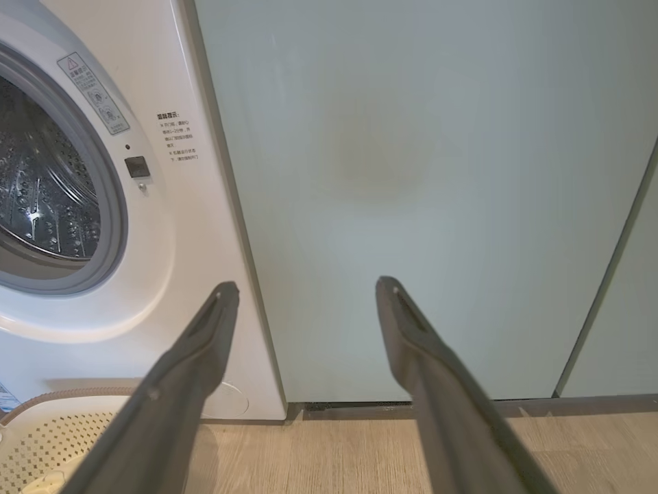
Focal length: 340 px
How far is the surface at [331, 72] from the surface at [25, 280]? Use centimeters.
51.4 centimeters.
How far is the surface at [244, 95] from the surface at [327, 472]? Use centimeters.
55.5 centimeters.
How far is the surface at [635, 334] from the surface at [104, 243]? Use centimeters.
71.3 centimeters.
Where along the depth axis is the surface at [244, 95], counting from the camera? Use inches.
11.9 inches.
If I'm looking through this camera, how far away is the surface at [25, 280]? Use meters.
0.452 meters.
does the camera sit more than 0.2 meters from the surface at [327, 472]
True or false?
True.
